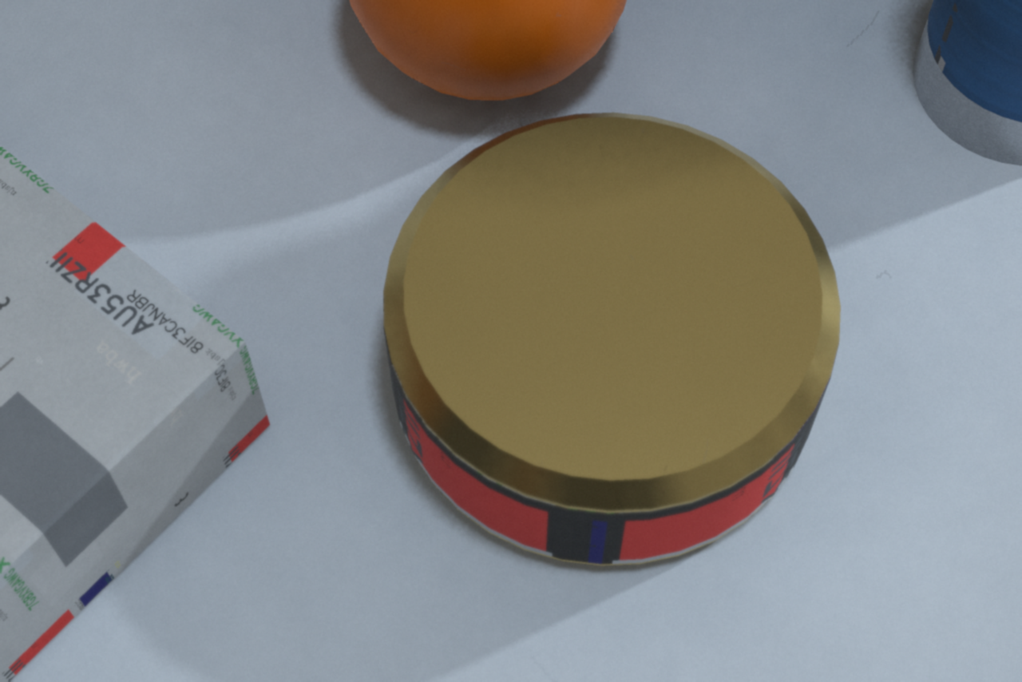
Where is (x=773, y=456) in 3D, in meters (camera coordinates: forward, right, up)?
(0.290, 0.046, -0.020)

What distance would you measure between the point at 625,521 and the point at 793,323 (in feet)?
0.156

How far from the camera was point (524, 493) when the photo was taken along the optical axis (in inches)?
11.28

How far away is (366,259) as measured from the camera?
0.345 m

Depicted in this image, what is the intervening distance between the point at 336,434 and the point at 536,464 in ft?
0.187

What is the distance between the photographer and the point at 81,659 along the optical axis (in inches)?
11.99

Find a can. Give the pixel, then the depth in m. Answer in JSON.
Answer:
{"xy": [609, 336], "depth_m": 0.297}

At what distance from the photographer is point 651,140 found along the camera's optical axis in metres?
0.317

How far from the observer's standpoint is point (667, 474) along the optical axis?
28.4cm

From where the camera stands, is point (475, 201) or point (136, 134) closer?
point (475, 201)

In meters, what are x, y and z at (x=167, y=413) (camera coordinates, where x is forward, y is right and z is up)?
(0.289, -0.060, -0.013)

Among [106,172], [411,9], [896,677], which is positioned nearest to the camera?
[896,677]

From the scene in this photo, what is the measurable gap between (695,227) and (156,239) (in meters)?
0.117

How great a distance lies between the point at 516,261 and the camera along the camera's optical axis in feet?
0.998

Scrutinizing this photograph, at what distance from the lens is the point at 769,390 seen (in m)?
0.292

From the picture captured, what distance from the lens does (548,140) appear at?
0.317 metres

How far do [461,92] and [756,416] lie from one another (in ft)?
0.329

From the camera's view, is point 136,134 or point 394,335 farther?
point 136,134
